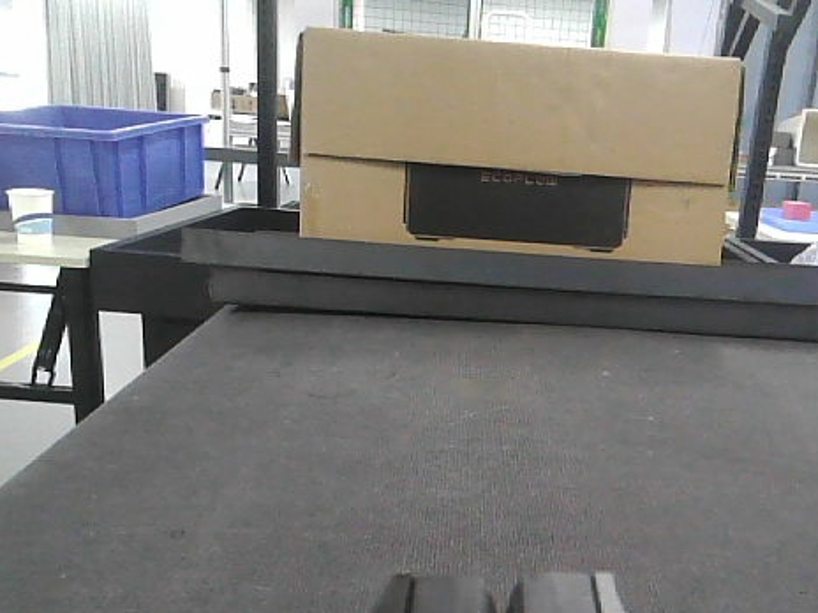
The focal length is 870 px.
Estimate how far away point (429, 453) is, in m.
0.581
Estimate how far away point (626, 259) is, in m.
0.904
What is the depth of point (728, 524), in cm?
50.9
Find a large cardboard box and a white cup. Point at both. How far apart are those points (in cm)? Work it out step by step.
Large cardboard box: pixel (476, 145), depth ~ 89.6 cm
White cup: pixel (30, 203), depth ~ 132.6 cm
Offset in the image plane ~ 67.5 cm
Depth offset = 132.6 - 89.6 = 43.0 cm
Total distance = sqrt(offset in the image plane**2 + depth offset**2) = sqrt(67.5**2 + 43.0**2) = 80.0 cm
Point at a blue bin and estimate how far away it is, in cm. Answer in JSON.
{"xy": [111, 162], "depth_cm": 137.7}
